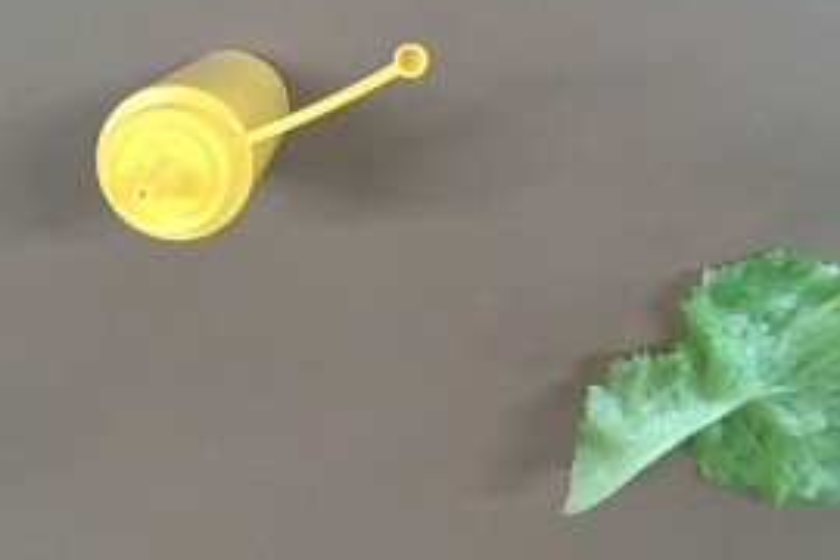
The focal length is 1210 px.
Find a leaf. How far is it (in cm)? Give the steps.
Pixel: (794, 384)
Edge pixels: (744, 260), (753, 490)
Apparent span = √((753 − 744)² + (490 − 260)²) = 230 px
True span ≈ 10.3 cm
Distance = focal length × true span ÷ apparent span = 1210 × 10.3 ÷ 230 = 54.2 cm
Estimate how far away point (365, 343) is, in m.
0.520
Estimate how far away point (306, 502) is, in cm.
53.9
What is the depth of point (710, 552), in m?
0.543
